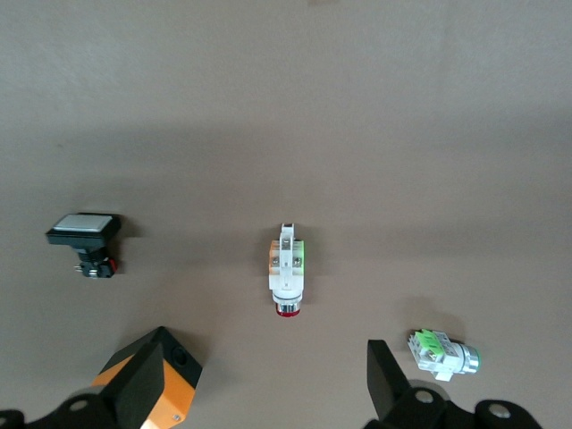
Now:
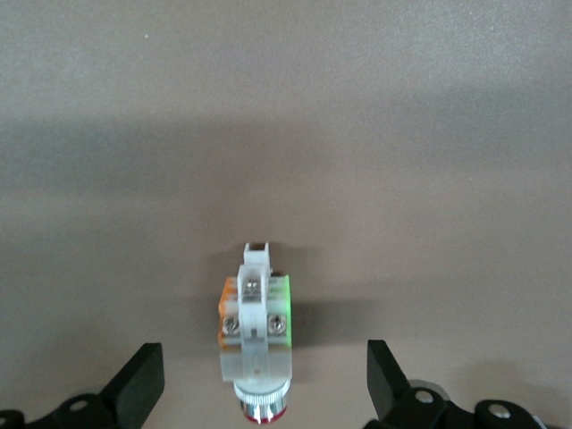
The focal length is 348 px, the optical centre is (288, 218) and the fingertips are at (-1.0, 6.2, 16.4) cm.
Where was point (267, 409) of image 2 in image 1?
[289, 308]
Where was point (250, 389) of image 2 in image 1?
[282, 296]
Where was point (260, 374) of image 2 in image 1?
[288, 287]
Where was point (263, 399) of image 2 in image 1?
[287, 302]
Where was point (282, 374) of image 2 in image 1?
[299, 288]
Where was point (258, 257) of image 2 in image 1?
[289, 230]
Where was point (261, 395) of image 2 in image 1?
[287, 299]
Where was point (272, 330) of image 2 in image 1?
[295, 264]
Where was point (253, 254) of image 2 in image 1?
[286, 228]
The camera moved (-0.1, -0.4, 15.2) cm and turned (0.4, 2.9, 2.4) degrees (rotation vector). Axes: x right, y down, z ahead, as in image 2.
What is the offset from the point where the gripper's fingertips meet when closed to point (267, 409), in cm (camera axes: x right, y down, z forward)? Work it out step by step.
Match in image 1: (289, 308)
Lens distortion: small
Corrected for the turn = (289, 308) rotated by (-0.4, -2.9, -2.4) degrees = (275, 311)
Disparity in y = 311 - 409 = -98 px
Pixels from centre = 311 - 218 = 93 px
Depth = (focal length * move down - pixels from centre * move ahead) / disparity = (348 * (-0.4) - 93 * 15.2) / (-98) = (-139.2 - 1413.6) / (-98) = -1552.8 / (-98) = 15.8 cm
Right of the camera = (x - centre x) * depth / focal length = (267 - 288) * 15.8 / 348 = -1.0 cm
Down from the camera = (y - centre y) * depth / focal length = (409 - 218) * 15.8 / 348 = 8.7 cm
Offset = (right, down, depth) - fingertips = (-1.0, 8.7, 15.8) - (-1.0, 6.2, 16.4) = (0.0, 2.5, -0.6) cm
Between the fingers? no
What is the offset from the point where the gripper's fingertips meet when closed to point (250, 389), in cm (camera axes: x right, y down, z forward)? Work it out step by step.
Match in image 1: (282, 296)
Lens distortion: small
Corrected for the turn = (282, 296) rotated by (-0.4, -2.9, -2.4) degrees = (268, 299)
Disparity in y = 299 - 389 = -90 px
Pixels from centre = 299 - 218 = 81 px
Depth = (focal length * move down - pixels from centre * move ahead) / disparity = (348 * (-0.4) - 81 * 15.2) / (-90) = (-139.2 - 1231.2) / (-90) = -1370.4 / (-90) = 15.2 cm
Right of the camera = (x - centre x) * depth / focal length = (250 - 288) * 15.2 / 348 = -1.7 cm
Down from the camera = (y - centre y) * depth / focal length = (389 - 218) * 15.2 / 348 = 7.5 cm
Offset = (right, down, depth) - fingertips = (-1.7, 7.5, 15.2) - (-1.0, 6.2, 16.4) = (-0.7, 1.3, -1.2) cm
Between the fingers? maybe
